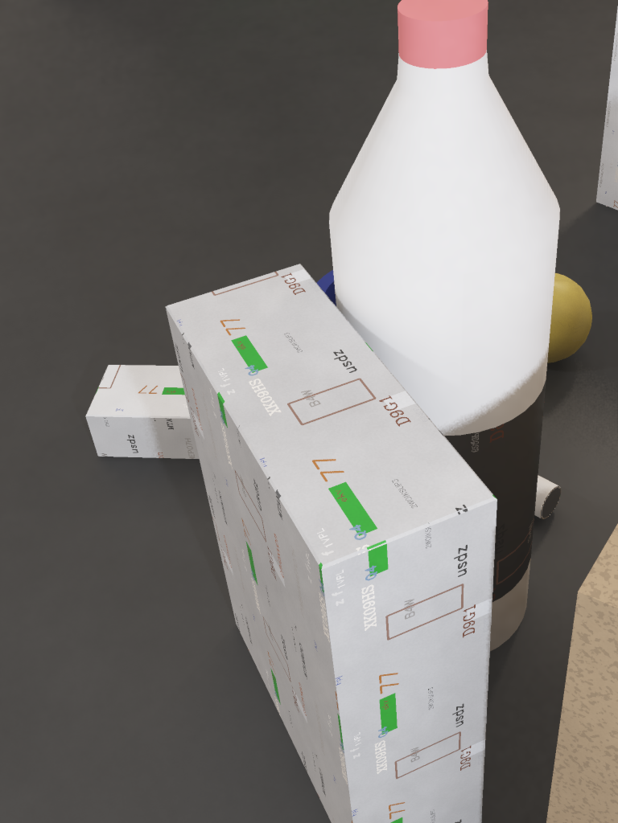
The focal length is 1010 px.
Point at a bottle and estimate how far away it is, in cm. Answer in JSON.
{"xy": [457, 268], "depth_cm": 35.5}
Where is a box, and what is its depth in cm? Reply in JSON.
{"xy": [344, 549], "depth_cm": 29.6}
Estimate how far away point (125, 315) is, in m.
0.764
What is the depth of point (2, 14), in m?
1.303
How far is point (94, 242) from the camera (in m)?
0.849
